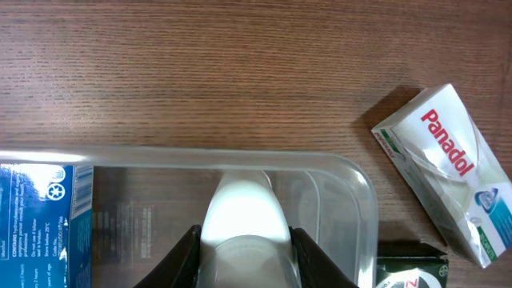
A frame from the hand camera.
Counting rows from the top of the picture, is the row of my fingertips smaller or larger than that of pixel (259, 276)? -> smaller
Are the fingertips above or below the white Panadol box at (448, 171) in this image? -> below
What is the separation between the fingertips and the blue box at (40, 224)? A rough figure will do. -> roughly 12 centimeters
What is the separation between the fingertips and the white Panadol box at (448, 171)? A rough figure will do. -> roughly 14 centimeters
